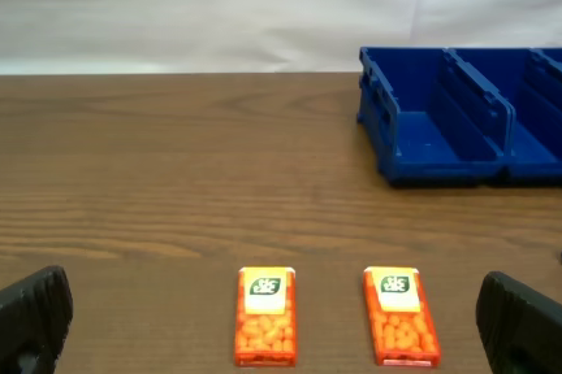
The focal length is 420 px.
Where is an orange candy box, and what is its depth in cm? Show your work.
Pixel: (406, 346)
Edge pixels: (371, 322), (430, 312)
Apparent span = sqrt((430 - 371)^2 + (322 - 312)^2) = 60 px
True span ≈ 3.8 cm
Depth = focal length * true span / apparent span = 420 * 3.8 / 60 = 26.6 cm
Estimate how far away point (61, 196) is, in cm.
37.6
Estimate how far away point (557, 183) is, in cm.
39.3
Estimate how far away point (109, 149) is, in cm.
44.2
